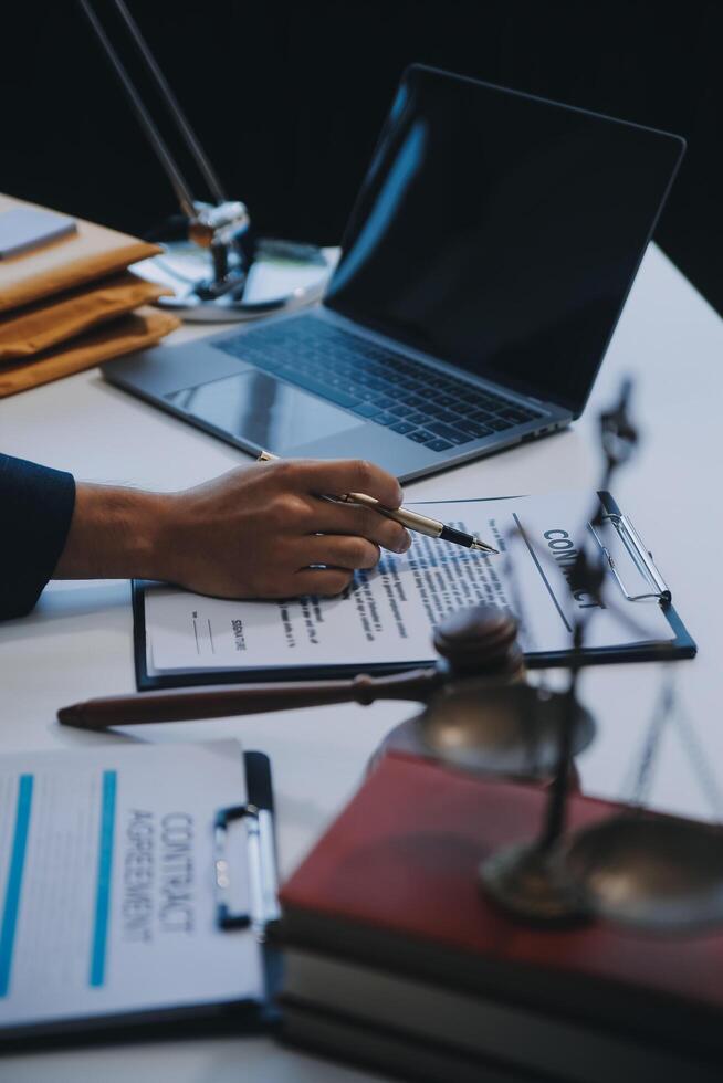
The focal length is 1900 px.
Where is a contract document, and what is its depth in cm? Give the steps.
Pixel: (419, 600)
Opposite edges: (145, 644), (636, 565)
Size in pixels = sqrt((636 - 145)^2 + (644 - 565)^2) = 497 px
Physical size ≈ 25.9 cm
Depth = focal length * physical size / size in pixels = 1900 * 25.9 / 497 = 99.0 cm
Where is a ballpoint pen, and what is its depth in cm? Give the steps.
Pixel: (406, 517)
Opposite edges: (258, 460), (499, 550)
Size in pixels = sqrt((499 - 258)^2 + (550 - 460)^2) = 257 px
Physical size ≈ 13.7 cm
Depth = focal length * physical size / size in pixels = 1900 * 13.7 / 257 = 101.3 cm
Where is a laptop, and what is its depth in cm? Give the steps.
Pixel: (440, 290)
Opposite edges: (228, 440), (670, 135)
Size in pixels = sqrt((670 - 228)^2 + (440 - 135)^2) = 537 px
Physical size ≈ 35.2 cm
Depth = focal length * physical size / size in pixels = 1900 * 35.2 / 537 = 124.5 cm
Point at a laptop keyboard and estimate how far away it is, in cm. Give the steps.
Pixel: (377, 384)
Opposite edges: (213, 344), (538, 417)
Size in pixels = sqrt((538 - 213)^2 + (417 - 344)^2) = 333 px
Physical size ≈ 21.7 cm
Depth = focal length * physical size / size in pixels = 1900 * 21.7 / 333 = 123.8 cm
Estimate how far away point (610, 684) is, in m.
0.94
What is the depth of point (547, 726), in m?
0.74
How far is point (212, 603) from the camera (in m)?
1.00
